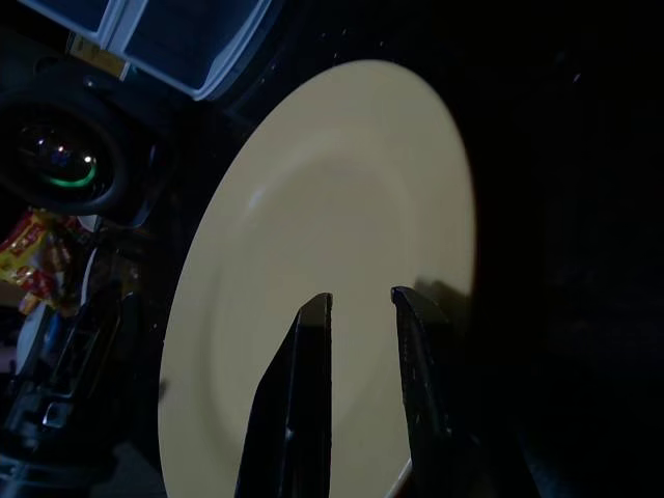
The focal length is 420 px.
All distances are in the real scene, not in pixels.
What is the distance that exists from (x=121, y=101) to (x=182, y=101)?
69 millimetres

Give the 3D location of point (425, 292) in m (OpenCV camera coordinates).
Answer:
(0.028, 0.015, 0.124)

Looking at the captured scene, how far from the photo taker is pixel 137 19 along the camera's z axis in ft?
1.197

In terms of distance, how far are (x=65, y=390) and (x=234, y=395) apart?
106 millimetres

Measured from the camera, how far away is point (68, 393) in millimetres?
238

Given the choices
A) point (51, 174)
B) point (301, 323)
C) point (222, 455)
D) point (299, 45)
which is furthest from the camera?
point (51, 174)

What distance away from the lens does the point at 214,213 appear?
0.281m

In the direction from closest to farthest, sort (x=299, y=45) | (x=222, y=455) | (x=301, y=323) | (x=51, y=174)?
(x=301, y=323) → (x=222, y=455) → (x=299, y=45) → (x=51, y=174)

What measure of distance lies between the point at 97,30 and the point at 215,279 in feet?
0.907

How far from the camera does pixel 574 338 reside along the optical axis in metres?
0.111

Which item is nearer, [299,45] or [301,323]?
[301,323]

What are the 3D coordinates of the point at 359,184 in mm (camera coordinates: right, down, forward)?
(13, -25, 189)

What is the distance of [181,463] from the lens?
0.206m

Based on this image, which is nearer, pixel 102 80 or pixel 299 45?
pixel 299 45

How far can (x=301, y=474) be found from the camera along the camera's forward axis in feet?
0.210

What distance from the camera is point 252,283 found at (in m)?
0.240

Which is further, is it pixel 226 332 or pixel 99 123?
pixel 99 123

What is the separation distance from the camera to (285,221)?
23.3 centimetres

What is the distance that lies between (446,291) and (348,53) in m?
0.183

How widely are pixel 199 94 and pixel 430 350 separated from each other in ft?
1.382

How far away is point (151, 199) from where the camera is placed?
1.560ft

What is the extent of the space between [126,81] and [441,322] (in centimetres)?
50.8

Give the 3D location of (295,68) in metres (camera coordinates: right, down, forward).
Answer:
(-0.026, -0.126, 0.309)
